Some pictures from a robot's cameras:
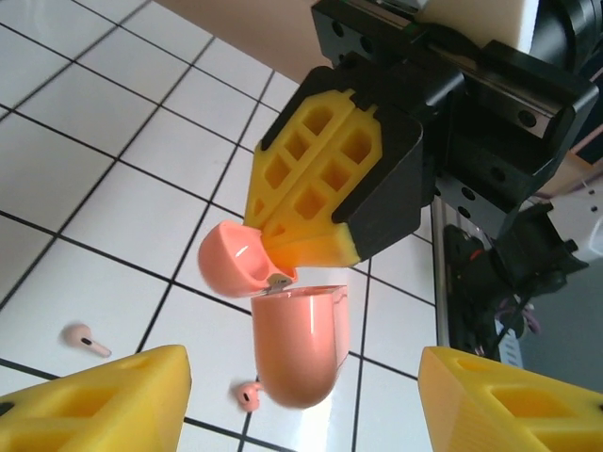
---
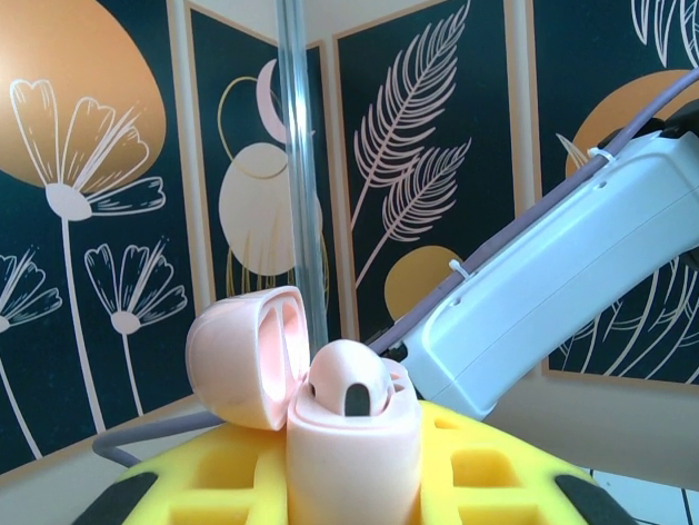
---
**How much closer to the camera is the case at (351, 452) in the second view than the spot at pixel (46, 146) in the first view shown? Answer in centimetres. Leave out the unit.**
28.7

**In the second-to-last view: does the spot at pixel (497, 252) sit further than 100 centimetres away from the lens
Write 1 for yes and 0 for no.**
0

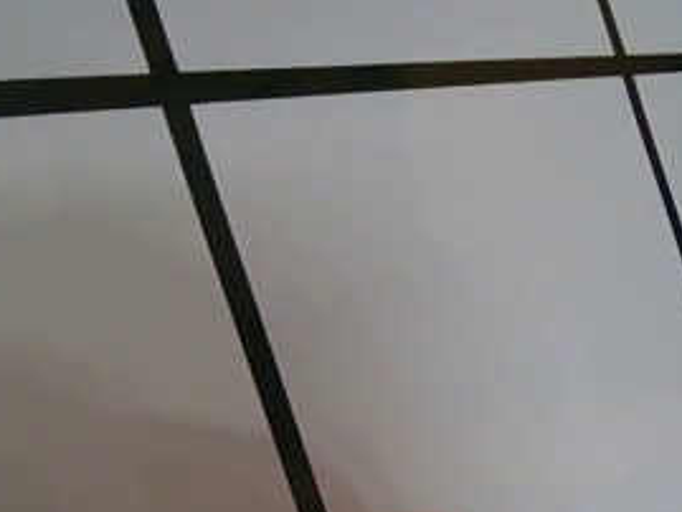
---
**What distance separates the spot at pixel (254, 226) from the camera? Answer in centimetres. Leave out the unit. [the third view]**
12.3

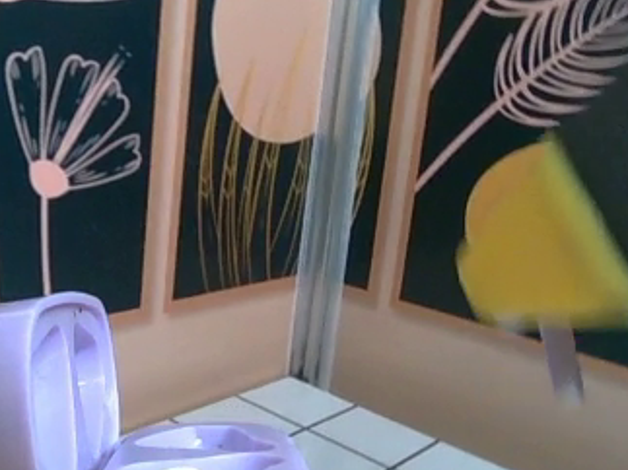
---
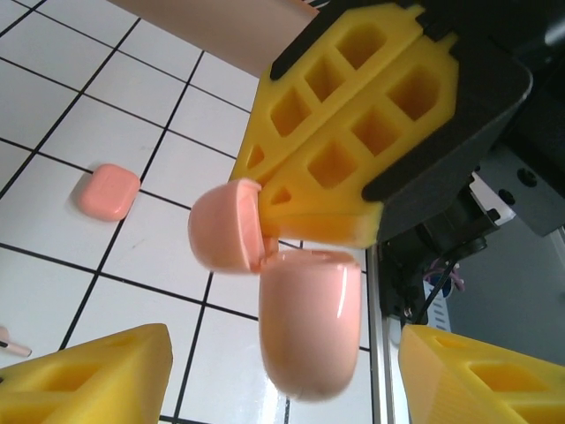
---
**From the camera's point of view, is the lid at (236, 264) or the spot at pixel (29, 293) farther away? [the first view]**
spot at pixel (29, 293)

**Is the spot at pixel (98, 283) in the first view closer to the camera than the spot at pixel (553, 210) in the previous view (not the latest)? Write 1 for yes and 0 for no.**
0

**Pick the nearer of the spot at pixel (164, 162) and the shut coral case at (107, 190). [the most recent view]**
shut coral case at (107, 190)

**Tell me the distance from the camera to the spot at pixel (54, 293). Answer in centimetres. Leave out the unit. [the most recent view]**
28.6

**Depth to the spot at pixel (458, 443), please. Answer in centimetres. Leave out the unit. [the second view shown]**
7.1

